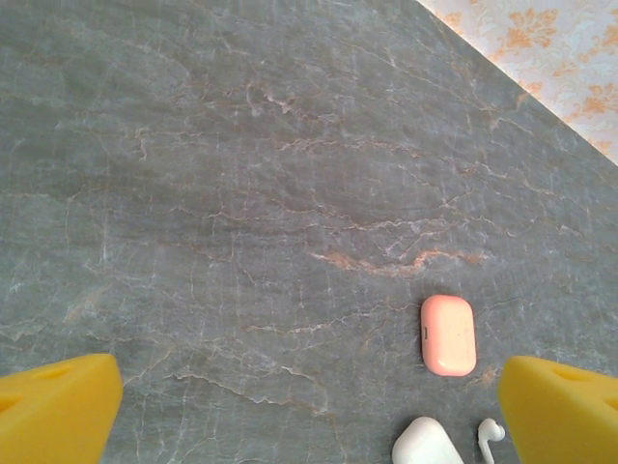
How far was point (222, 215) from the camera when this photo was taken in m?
0.249

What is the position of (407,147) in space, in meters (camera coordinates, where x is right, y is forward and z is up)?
(0.092, 0.340, 0.077)

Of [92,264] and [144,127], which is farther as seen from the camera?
[144,127]

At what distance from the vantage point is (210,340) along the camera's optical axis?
0.227 metres

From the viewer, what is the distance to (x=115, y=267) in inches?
8.42

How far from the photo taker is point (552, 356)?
1.172ft

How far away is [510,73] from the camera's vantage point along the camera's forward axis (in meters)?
0.462

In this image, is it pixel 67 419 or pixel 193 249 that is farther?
pixel 193 249

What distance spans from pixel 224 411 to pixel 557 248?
0.377 meters

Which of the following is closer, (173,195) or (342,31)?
(173,195)

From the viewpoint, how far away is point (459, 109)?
38.7 centimetres

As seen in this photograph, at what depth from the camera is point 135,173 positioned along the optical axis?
0.232 metres

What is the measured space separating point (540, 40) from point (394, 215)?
0.302 meters

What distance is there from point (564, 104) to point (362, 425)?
47.6 centimetres

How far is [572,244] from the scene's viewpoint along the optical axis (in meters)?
0.417

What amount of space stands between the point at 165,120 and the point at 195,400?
0.573ft

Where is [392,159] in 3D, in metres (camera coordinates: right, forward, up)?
(0.076, 0.328, 0.063)

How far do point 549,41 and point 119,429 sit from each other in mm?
541

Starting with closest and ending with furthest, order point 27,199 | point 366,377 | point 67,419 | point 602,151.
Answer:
point 67,419, point 27,199, point 366,377, point 602,151

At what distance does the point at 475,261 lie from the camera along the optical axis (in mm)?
343

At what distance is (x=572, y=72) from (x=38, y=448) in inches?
22.62

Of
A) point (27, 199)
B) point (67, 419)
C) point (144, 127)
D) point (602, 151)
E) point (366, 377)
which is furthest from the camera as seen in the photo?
point (602, 151)

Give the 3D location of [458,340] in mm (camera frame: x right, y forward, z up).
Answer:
(116, 284, -81)
